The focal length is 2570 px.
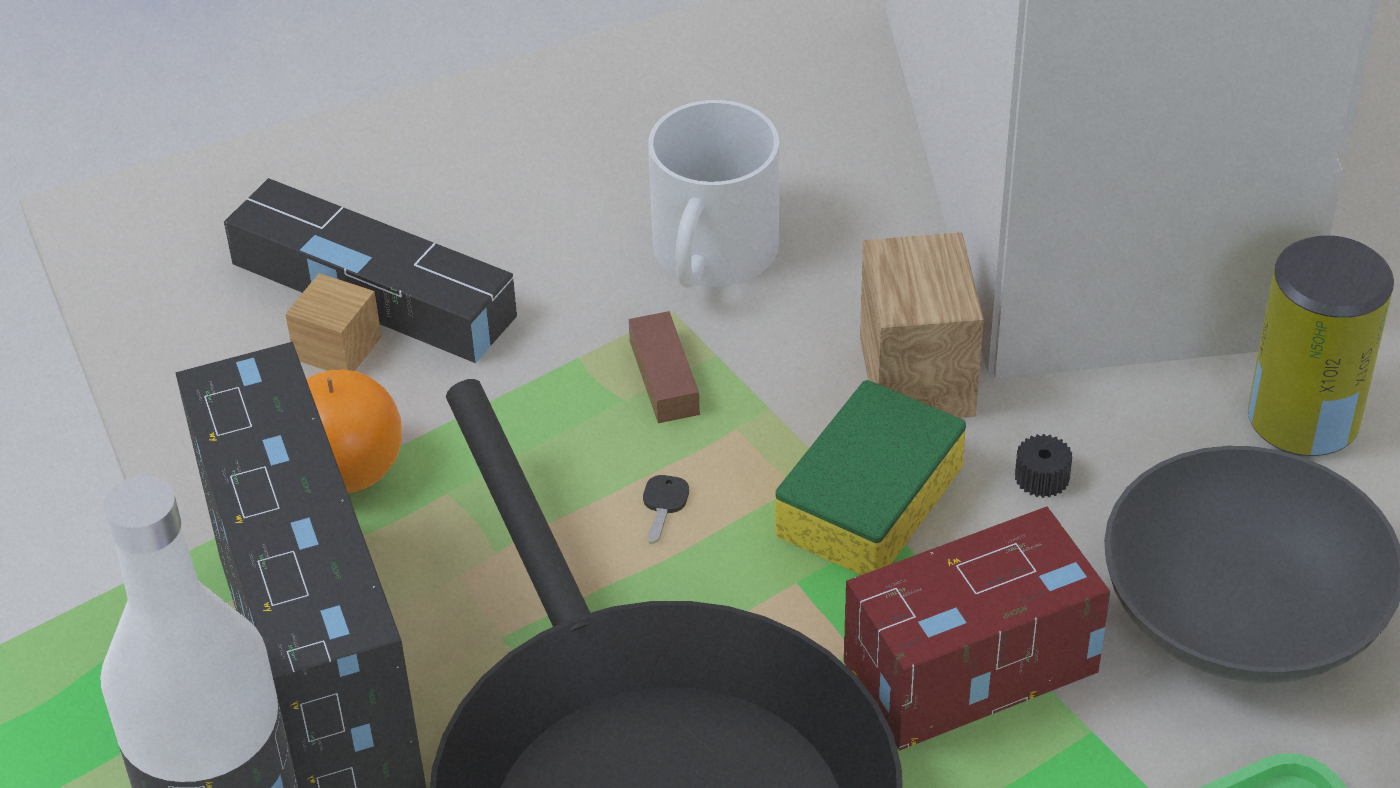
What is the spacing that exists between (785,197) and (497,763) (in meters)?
0.49

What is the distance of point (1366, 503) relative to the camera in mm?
1420

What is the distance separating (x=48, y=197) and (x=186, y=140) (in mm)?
1372

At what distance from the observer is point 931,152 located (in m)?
1.68

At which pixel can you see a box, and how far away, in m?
(975, 626), 1.332 m

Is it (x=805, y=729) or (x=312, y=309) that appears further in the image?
(x=312, y=309)

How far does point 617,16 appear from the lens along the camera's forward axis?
10.457 feet

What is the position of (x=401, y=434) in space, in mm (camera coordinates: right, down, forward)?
(-173, 23, 1490)

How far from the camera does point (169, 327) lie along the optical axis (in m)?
1.60

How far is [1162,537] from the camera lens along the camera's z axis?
1447 mm

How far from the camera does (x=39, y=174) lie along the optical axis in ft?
9.85

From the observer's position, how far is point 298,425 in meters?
1.33

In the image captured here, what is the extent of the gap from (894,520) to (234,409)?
0.37 m

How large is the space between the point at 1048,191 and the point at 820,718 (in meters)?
0.33

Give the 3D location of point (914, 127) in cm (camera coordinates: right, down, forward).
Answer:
(14.4, -17.9, 172.1)

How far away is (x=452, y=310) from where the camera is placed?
61.13 inches

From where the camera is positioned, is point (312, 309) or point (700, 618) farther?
point (312, 309)

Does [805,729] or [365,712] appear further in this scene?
[805,729]
